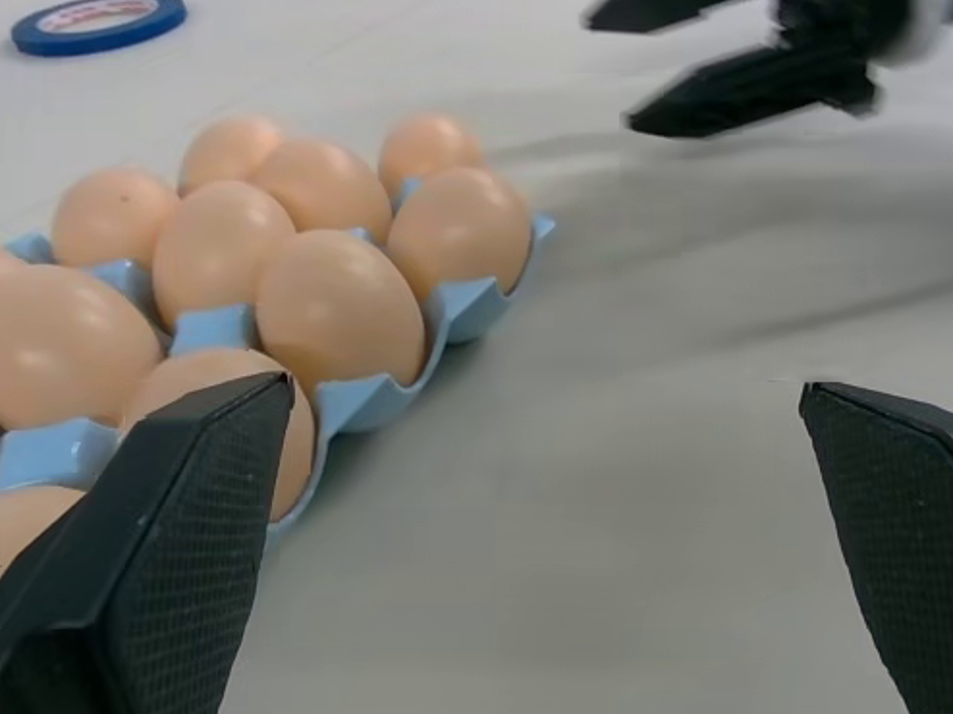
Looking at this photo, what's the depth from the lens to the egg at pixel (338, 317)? Its depth is about 18 centimeters.
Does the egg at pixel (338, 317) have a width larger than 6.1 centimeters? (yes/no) no
